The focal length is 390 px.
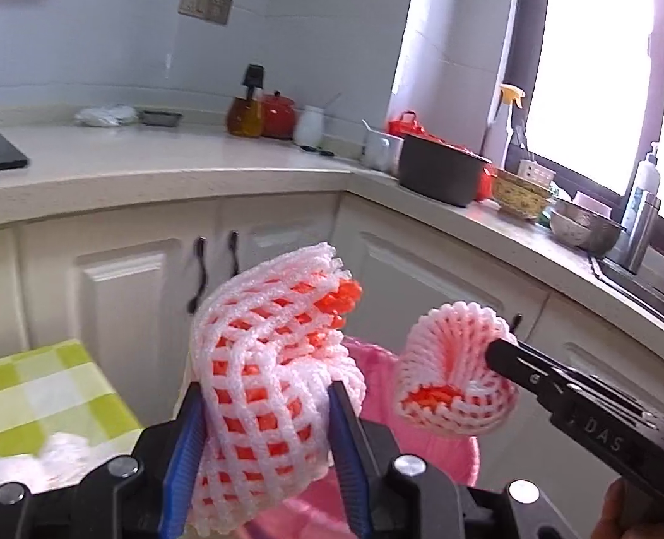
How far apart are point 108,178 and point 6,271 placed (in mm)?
158

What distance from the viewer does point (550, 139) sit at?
1134mm

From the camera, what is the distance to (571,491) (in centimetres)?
57.5

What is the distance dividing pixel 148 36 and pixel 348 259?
0.783 metres

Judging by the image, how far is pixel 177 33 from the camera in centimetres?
87.8

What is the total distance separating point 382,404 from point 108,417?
302 millimetres

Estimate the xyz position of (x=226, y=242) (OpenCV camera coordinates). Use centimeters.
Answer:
(-16.4, -4.4, 59.4)

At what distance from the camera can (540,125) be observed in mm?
1142

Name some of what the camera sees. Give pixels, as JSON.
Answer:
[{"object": "pink-and-red foam fruit net", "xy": [269, 387]}]

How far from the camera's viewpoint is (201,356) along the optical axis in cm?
10.2

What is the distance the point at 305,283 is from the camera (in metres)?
0.131

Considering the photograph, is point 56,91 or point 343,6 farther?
point 343,6

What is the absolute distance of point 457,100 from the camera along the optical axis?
1137 millimetres

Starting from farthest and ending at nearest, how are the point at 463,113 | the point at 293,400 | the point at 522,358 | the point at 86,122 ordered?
1. the point at 463,113
2. the point at 86,122
3. the point at 522,358
4. the point at 293,400

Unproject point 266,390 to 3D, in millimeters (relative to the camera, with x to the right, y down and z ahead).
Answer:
(-18, 33, 103)

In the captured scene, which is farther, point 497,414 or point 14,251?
point 14,251

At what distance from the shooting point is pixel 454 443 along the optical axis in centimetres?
35.4

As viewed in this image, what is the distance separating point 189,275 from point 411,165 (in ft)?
1.458
